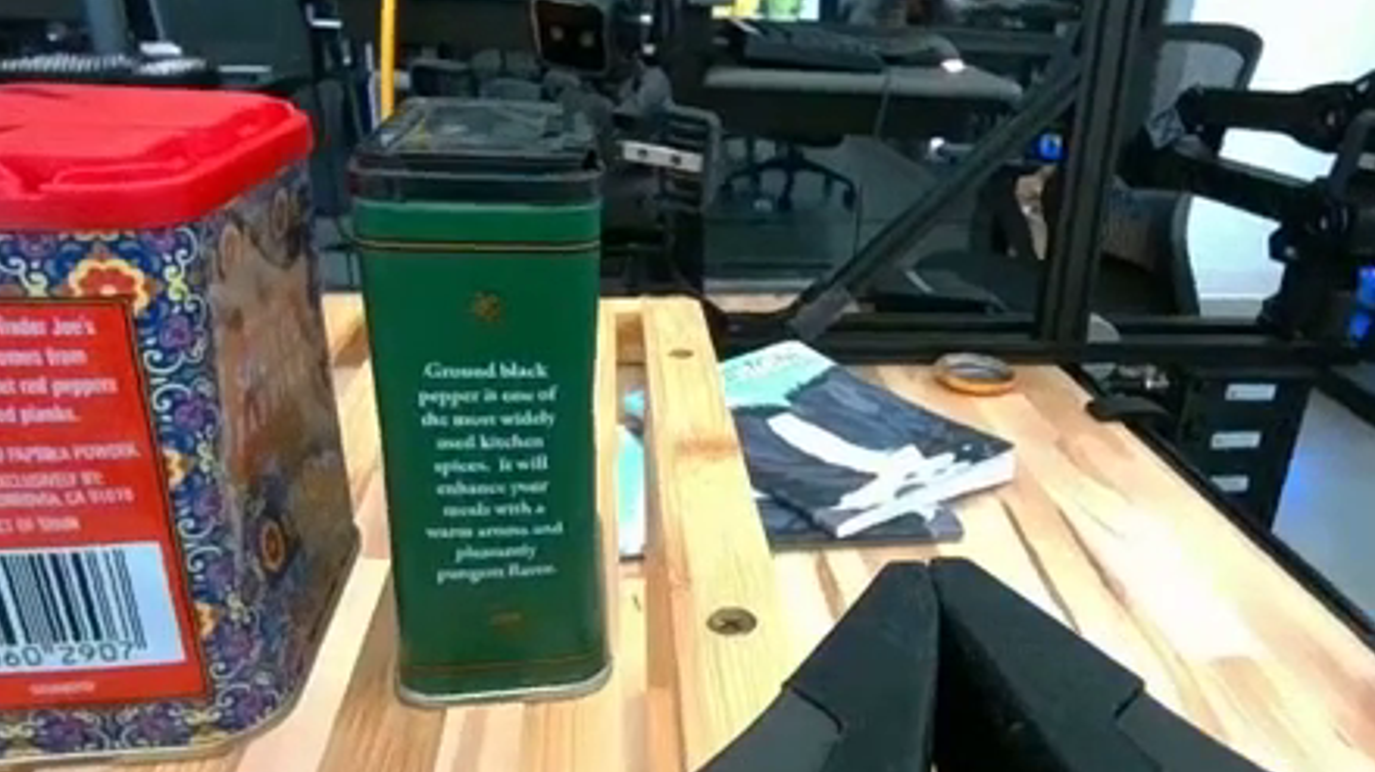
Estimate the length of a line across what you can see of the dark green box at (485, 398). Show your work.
True span ≈ 2.8 cm
Edges: (377, 401), (595, 396)
Span in the image = √((595 − 377)² + (401 − 396)²) = 218 px
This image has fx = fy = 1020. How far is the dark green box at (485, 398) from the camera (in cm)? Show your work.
Depth = focal length × true span ÷ span in the image = 1020 × 2.8 ÷ 218 = 13.1 cm
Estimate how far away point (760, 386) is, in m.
0.695
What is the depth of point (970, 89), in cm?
110.2
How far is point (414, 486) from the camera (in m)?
0.138
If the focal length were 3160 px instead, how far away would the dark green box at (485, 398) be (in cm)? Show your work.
Depth = focal length × true span ÷ span in the image = 3160 × 2.8 ÷ 218 = 40.6 cm
